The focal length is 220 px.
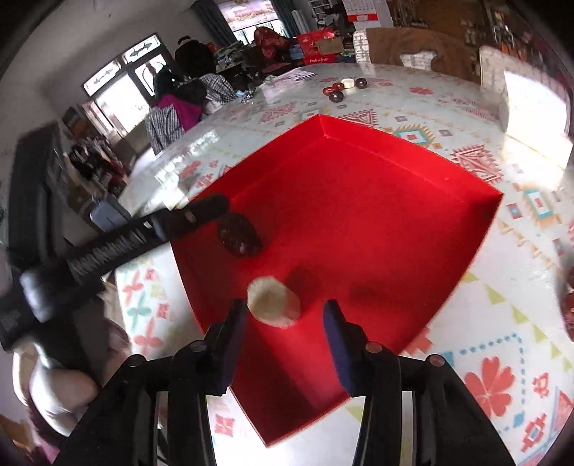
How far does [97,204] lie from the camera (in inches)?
8.86

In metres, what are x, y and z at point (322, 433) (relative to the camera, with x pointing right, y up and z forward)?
(0.024, -0.117, 0.100)

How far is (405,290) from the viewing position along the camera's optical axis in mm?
131

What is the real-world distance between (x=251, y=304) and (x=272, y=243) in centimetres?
7.4

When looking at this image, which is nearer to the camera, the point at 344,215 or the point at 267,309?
the point at 267,309

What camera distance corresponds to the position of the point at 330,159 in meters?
0.233

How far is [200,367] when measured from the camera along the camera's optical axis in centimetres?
6.8

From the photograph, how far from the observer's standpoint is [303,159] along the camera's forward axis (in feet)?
0.818

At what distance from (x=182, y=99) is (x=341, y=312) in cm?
107.7

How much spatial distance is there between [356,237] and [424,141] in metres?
0.171

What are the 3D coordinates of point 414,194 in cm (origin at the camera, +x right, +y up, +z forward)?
(11.8, 4.8, 16.9)

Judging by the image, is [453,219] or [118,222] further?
[118,222]

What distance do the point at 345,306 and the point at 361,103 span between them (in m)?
0.344

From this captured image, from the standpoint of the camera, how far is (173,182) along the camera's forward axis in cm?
30.0

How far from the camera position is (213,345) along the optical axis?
0.078m

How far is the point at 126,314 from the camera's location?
0.219m

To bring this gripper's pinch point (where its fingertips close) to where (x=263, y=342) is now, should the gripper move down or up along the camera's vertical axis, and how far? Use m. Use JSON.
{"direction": "down", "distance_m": 0.031}

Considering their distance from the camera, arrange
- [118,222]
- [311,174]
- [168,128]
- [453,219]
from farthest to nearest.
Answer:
[168,128] > [118,222] > [311,174] > [453,219]

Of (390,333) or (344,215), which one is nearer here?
(390,333)

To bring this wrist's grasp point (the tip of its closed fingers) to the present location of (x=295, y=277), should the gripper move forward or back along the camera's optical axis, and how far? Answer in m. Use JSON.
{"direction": "forward", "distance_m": 0.038}

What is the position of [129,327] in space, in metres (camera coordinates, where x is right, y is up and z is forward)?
(-0.185, -0.096, 0.205)

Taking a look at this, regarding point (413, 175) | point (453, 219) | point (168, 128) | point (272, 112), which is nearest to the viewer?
point (453, 219)

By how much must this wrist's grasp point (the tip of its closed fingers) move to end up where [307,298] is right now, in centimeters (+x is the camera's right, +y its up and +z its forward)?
(1.6, 0.0, 2.6)

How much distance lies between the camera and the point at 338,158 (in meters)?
0.229

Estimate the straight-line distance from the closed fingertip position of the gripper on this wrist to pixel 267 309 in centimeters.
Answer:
1.1

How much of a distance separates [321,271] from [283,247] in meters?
0.041

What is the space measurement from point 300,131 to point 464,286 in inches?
9.37
